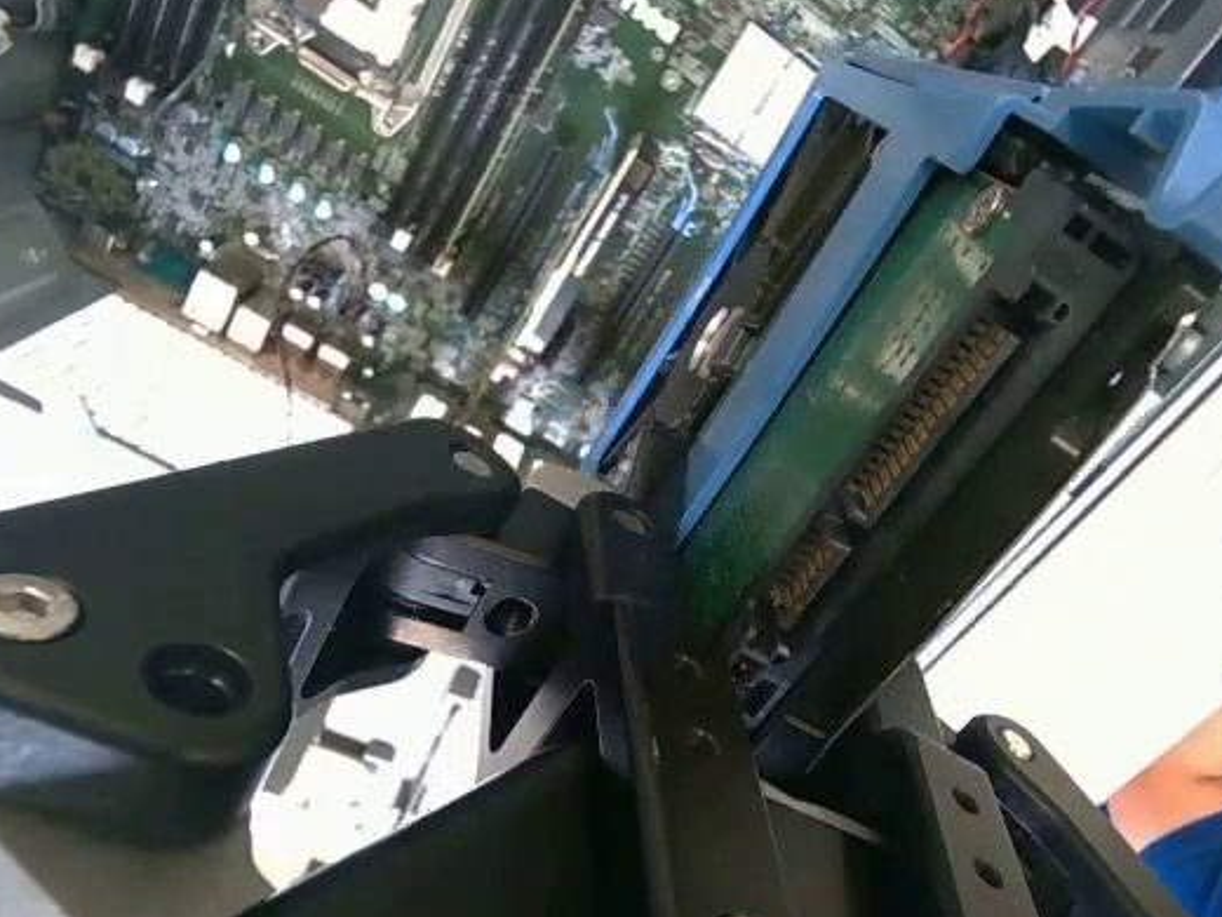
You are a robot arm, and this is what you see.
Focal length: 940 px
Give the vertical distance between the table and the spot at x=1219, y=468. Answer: About 0.0 cm
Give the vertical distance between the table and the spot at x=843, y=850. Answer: About 38.9 cm
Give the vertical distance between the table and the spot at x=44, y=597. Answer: About 39.6 cm
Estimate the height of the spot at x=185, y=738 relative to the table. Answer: About 40.5 cm
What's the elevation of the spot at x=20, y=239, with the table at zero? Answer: About 7.6 cm
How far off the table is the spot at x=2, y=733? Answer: About 40.7 cm
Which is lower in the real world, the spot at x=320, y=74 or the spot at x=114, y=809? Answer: The spot at x=320, y=74
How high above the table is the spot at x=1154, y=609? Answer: About 0.0 cm
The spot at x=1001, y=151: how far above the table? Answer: About 34.6 cm
